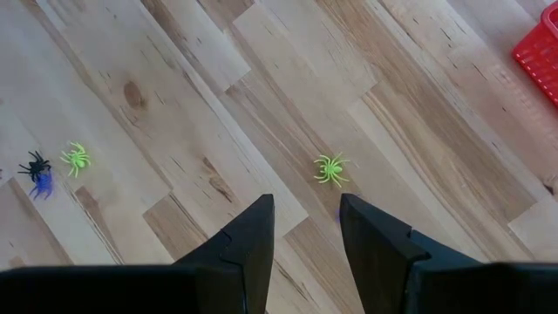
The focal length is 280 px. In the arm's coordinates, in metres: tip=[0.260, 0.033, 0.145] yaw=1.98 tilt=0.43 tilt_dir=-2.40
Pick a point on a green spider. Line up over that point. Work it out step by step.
Green spider: pixel (330, 166)
Going straight down, the gripper lands at: (319, 185)
Error right in the image ≈ 0.010 m
Error up in the image ≈ 0.018 m
Image right, in the arm's axes = (cos(yaw), sin(yaw)) = (cos(1.98), sin(1.98)) = (-0.398, 0.917)
Image up, in the arm's axes = (-sin(yaw), cos(yaw)) = (-0.917, -0.398)
Move = error right * image right + error up * image up = 0.010 * (-0.398, 0.917) + 0.018 * (-0.917, -0.398) = (-0.020, 0.002) m
New position = tip + move = (0.260, 0.033) + (-0.020, 0.002) = (0.240, 0.035) m
Distance to move = sqrt((-0.020)^2 + 0.002^2) = 0.02010 m
Lined up before the move (within 0.02 m)? 0.02010 >= 0.02, so no
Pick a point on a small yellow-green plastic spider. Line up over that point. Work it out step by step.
Small yellow-green plastic spider: pixel (76, 158)
Going straight down, the gripper lands at: (319, 185)
Error right in the image ≈ -0.248 m
Error up in the image ≈ 0.025 m
Image right, in the arm's axes = (cos(yaw), sin(yaw)) = (cos(1.98), sin(1.98)) = (-0.398, 0.917)
Image up, in the arm's axes = (-sin(yaw), cos(yaw)) = (-0.917, -0.398)
Move = error right * image right + error up * image up = -0.248 * (-0.398, 0.917) + 0.025 * (-0.917, -0.398) = (0.076, -0.237) m
New position = tip + move = (0.260, 0.033) + (0.076, -0.237) = (0.336, -0.204) m
Distance to move = sqrt(0.076^2 + (-0.237)^2) = 0.249 m
Lined up before the move (within 0.02 m)? 0.249 >= 0.02, so no
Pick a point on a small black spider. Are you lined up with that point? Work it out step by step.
Small black spider: pixel (39, 165)
Going straight down, the gripper lands at: (319, 185)
Error right in the image ≈ -0.290 m
Error up in the image ≈ 0.018 m
Image right, in the arm's axes = (cos(yaw), sin(yaw)) = (cos(1.98), sin(1.98)) = (-0.398, 0.917)
Image up, in the arm's axes = (-sin(yaw), cos(yaw)) = (-0.917, -0.398)
Move = error right * image right + error up * image up = -0.290 * (-0.398, 0.917) + 0.018 * (-0.917, -0.398) = (0.099, -0.273) m
New position = tip + move = (0.260, 0.033) + (0.099, -0.273) = (0.359, -0.240) m
Distance to move = sqrt(0.099^2 + (-0.273)^2) = 0.290 m
Lined up (within 0.02 m)? 0.290 >= 0.02, so no
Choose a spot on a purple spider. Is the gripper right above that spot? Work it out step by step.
Purple spider: pixel (44, 184)
Going straight down, the gripper lands at: (319, 185)
Error right in the image ≈ -0.284 m
Error up in the image ≈ -0.002 m
Image right, in the arm's axes = (cos(yaw), sin(yaw)) = (cos(1.98), sin(1.98)) = (-0.398, 0.917)
Image up, in the arm's axes = (-sin(yaw), cos(yaw)) = (-0.917, -0.398)
Move = error right * image right + error up * image up = -0.284 * (-0.398, 0.917) + (-0.002) * (-0.917, -0.398) = (0.115, -0.260) m
New position = tip + move = (0.260, 0.033) + (0.115, -0.260) = (0.375, -0.227) m
Distance to move = sqrt(0.115^2 + (-0.260)^2) = 0.284 m
Lined up (within 0.02 m)? 0.284 >= 0.02, so no
